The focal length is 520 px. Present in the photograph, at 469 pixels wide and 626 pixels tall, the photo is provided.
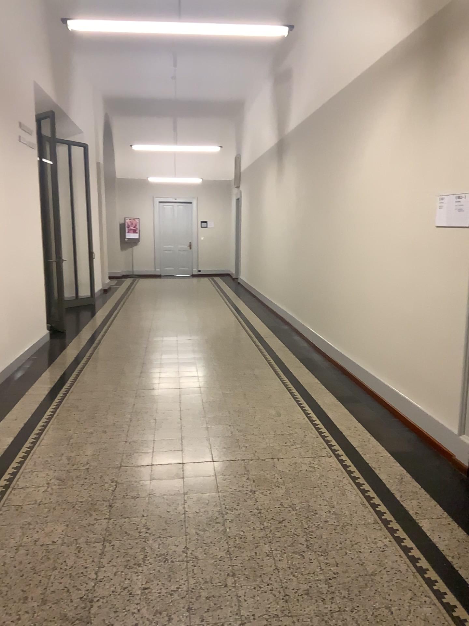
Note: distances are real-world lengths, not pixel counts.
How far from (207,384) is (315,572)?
9.11ft

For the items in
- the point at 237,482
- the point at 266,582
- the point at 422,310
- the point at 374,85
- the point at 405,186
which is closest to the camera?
the point at 266,582

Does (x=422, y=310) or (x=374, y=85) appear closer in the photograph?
(x=422, y=310)

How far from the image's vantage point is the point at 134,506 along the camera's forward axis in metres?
2.84

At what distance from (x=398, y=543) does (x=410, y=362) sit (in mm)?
1794

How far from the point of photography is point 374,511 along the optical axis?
280 cm

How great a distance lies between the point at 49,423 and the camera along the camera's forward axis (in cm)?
400

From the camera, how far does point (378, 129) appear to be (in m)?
4.63

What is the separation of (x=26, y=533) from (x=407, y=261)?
3.17 metres

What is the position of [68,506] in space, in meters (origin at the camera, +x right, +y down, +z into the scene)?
(-0.90, 1.09, 2.84)

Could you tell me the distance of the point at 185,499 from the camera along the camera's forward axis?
293 centimetres

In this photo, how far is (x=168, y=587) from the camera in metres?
2.21

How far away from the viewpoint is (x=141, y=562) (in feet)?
7.77

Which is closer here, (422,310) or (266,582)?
(266,582)

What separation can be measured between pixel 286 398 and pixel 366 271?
144cm

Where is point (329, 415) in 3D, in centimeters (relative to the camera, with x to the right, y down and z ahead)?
(78, 89, 420)

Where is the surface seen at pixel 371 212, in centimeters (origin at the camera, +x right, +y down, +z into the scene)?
(128, -87, 482)

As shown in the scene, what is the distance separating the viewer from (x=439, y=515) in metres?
2.77

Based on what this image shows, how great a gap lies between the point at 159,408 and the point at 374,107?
329 centimetres

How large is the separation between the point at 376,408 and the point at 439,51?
275 centimetres

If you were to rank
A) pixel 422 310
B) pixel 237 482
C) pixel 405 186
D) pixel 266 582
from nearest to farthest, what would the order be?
pixel 266 582 < pixel 237 482 < pixel 422 310 < pixel 405 186

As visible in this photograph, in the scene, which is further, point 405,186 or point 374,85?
point 374,85

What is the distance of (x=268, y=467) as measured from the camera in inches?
131
